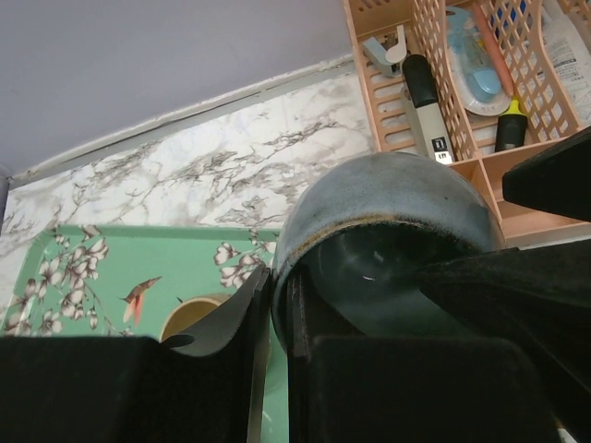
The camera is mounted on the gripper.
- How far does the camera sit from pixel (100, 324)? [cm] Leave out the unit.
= 46.9
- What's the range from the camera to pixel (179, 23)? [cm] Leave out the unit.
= 43.4
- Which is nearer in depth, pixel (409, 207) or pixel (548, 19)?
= pixel (409, 207)
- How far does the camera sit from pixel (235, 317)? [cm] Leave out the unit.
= 8.8
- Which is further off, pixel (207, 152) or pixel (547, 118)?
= pixel (207, 152)
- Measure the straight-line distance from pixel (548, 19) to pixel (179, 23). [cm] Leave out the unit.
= 43.2
